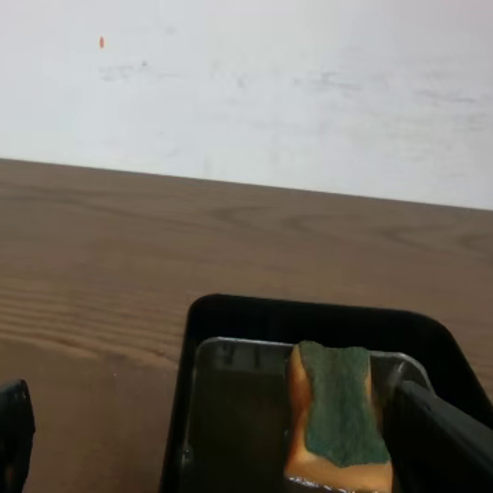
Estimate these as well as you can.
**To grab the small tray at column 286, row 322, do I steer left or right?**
From the hand's current position, the small tray at column 286, row 322 is to the right.

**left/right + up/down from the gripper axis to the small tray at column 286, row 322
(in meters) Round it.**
To center the small tray at column 286, row 322 on the tool axis, the gripper moves 0.06 meters right and 0.12 meters down.

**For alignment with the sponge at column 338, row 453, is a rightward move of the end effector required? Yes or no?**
yes

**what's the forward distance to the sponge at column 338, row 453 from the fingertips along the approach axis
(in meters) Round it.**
The approach-axis offset between the TCP and the sponge at column 338, row 453 is 0.09 meters.

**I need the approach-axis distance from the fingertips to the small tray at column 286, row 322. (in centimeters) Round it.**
Along the gripper's pointing direction, the small tray at column 286, row 322 lies ahead of the fingertips by 20 centimeters.

